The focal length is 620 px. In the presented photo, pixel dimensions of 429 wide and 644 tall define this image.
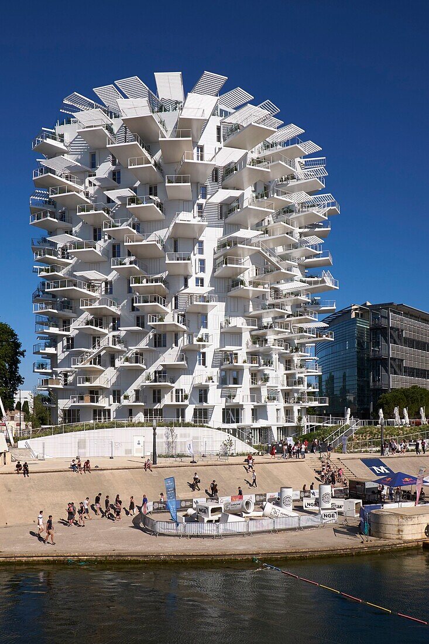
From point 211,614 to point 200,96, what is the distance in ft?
174

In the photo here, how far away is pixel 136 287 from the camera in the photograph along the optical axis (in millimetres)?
63375

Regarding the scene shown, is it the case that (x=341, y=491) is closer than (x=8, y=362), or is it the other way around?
(x=341, y=491)

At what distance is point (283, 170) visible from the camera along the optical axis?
70.6 meters

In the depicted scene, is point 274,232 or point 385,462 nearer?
point 385,462

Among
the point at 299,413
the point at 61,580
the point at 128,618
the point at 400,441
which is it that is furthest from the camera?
the point at 299,413

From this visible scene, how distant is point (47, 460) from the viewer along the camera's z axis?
164 ft

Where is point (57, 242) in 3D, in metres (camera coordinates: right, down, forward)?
(-18.09, -9.11, 70.88)

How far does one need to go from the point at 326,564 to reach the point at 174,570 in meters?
7.13

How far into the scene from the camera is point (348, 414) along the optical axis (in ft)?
232

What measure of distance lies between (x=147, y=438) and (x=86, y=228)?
27.7m

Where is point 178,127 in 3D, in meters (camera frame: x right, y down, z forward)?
(-3.72, -20.27, 64.25)

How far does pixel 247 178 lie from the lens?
219 feet

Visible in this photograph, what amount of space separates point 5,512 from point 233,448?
956 inches

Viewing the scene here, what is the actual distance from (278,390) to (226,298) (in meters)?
12.2

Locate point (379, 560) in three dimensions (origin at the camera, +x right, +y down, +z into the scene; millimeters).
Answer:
(8010, 11575, 29938)

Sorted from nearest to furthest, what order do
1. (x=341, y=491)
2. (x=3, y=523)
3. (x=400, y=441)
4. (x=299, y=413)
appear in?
(x=3, y=523) → (x=341, y=491) → (x=400, y=441) → (x=299, y=413)

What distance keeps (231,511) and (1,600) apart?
1523 centimetres

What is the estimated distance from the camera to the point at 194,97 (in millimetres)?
63188

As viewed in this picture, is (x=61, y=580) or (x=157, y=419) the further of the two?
(x=157, y=419)

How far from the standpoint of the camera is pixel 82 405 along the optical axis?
213 ft

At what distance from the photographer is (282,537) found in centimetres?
3278

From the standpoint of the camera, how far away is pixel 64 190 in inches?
2751
